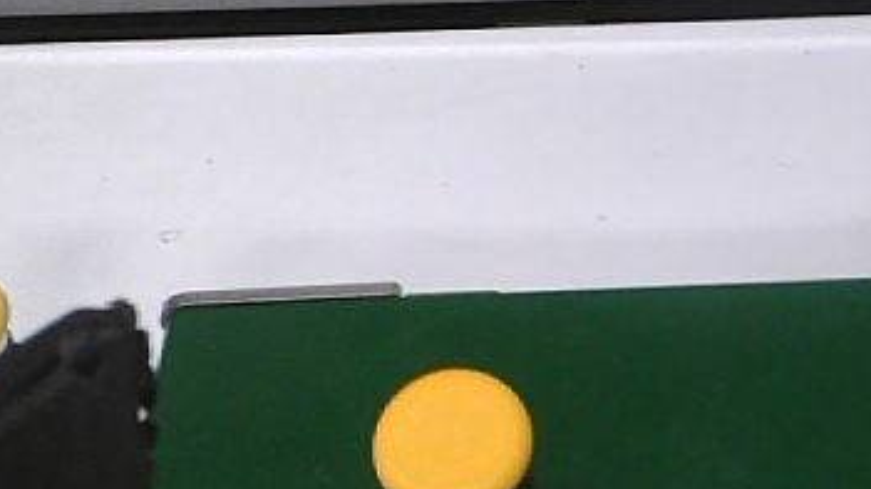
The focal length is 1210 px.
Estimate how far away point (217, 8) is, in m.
0.584
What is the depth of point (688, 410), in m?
0.377
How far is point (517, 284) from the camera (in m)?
0.487
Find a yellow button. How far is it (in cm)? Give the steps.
Pixel: (455, 438)
Edges: (373, 444), (532, 444)
Size in the image = 532 - 373 = 159 px
Real size ≈ 3.8 cm
Distance = focal length · real size / size in the image = 1210 · 3.8 / 159 = 28.9 cm
